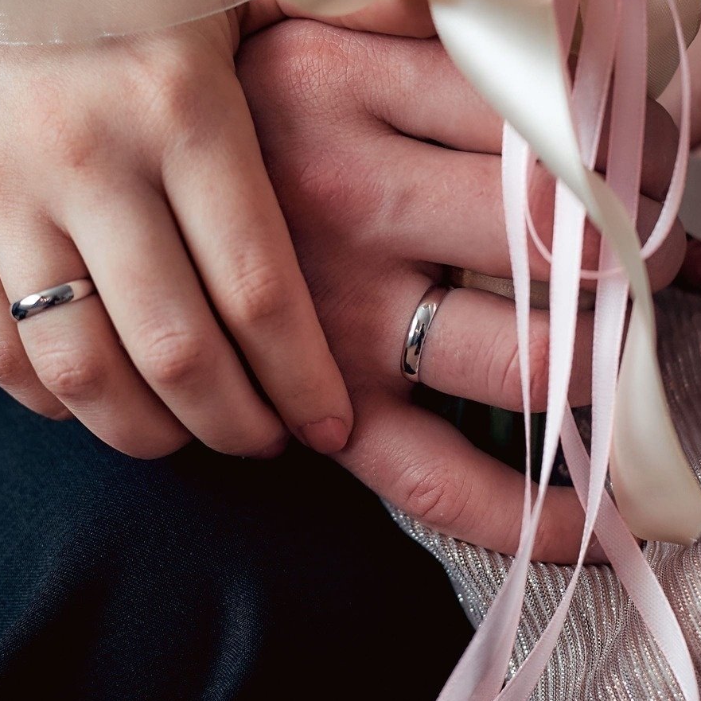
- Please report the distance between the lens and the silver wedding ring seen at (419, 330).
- 0.278 m.
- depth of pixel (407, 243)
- 0.278 m.
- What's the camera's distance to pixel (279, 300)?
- 0.259 m.
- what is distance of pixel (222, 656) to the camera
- 0.276 m.
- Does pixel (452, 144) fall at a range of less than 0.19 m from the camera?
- Nope.
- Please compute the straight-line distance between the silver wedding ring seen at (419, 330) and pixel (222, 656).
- 0.079 m.
